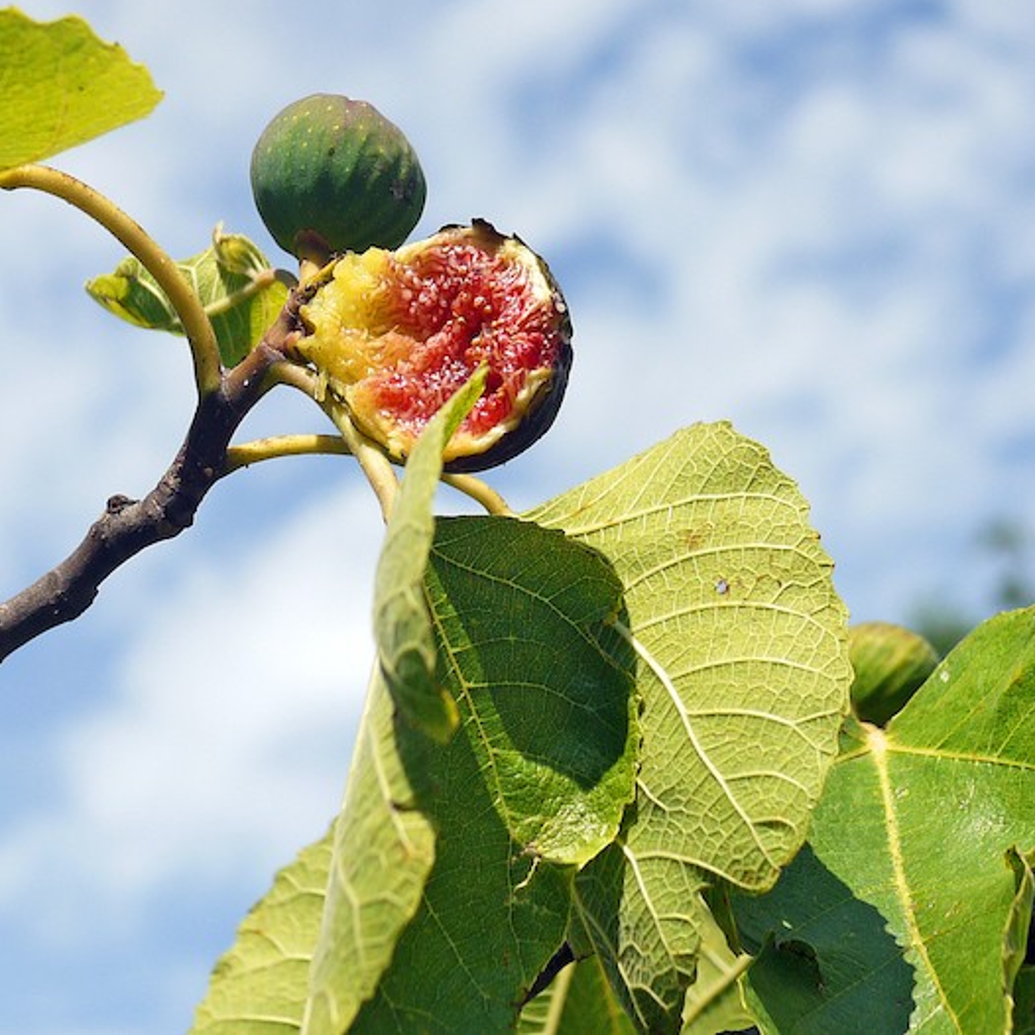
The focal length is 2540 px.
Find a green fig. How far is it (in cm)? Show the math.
Location: (335, 178)
Edge pixels: (250, 152), (420, 209)
Apparent size = √((420 − 250)² + (209 − 152)²) = 179 px
Physical size ≈ 3.2 cm
Distance = focal length × physical size / apparent size = 2540 × 3.2 / 179 = 45.4 cm
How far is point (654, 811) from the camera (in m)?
0.39
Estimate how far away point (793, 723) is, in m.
0.39
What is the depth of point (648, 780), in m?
0.39
